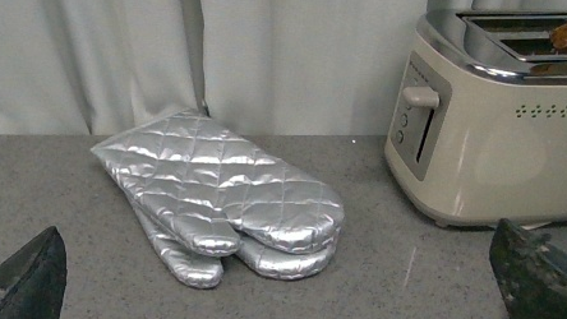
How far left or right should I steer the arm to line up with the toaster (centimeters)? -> 24.5 centimeters right, roughly.
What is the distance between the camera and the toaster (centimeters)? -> Maybe 44.7 centimeters.
